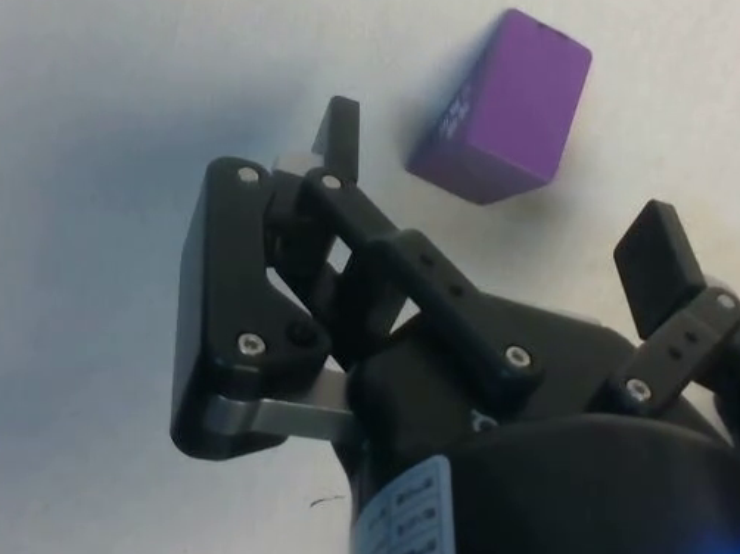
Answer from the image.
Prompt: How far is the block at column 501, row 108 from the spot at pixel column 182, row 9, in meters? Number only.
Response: 0.091

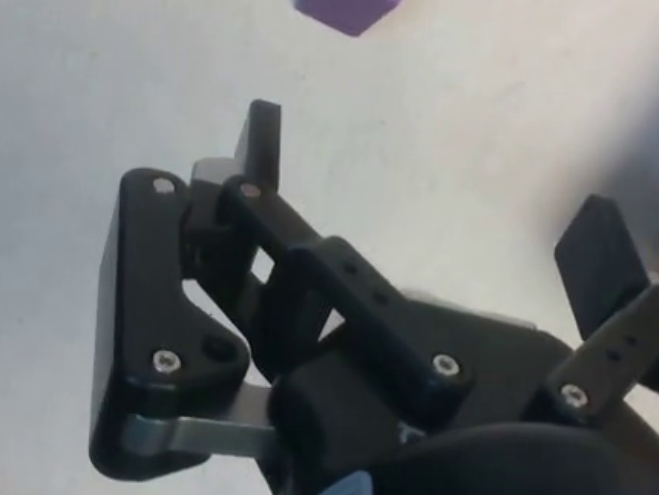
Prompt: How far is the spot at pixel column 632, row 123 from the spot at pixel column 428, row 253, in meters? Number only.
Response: 0.108

